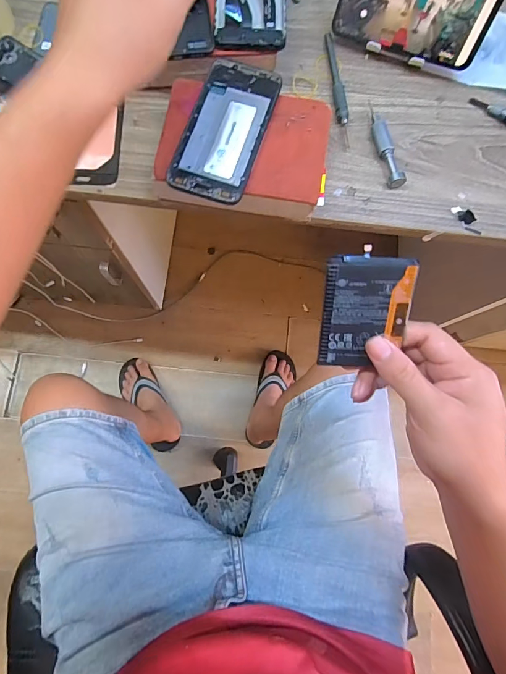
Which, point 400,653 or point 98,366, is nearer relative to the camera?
point 400,653

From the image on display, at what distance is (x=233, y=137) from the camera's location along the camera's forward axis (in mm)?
348

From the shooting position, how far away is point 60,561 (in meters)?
0.442

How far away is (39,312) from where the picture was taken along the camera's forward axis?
3.477 feet

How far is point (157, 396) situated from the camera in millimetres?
1001

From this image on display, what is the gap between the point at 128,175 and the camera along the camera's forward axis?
38.5 centimetres

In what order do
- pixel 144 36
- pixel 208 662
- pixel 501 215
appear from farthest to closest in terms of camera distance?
pixel 501 215
pixel 208 662
pixel 144 36

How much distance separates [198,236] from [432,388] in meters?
0.979

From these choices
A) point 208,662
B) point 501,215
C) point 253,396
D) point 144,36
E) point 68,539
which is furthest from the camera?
point 253,396

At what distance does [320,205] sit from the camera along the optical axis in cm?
38.9

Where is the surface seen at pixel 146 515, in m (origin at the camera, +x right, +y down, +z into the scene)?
(-0.135, 0.225, 0.472)

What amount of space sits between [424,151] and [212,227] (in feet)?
2.631

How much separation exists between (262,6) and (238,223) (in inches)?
30.06

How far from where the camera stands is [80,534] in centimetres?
44.3

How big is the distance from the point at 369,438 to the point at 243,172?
376mm

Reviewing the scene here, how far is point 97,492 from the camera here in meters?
0.468

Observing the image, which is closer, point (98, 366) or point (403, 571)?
point (403, 571)

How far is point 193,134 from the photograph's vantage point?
0.347 meters

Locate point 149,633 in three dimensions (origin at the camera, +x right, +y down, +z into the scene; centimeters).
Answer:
(-11.5, 32.7, 41.6)

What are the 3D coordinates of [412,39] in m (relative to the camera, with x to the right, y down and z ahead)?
(0.174, -0.326, 0.405)

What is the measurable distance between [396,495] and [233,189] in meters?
0.433

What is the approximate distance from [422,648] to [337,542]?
84.3 cm

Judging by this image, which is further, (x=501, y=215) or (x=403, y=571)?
(x=403, y=571)
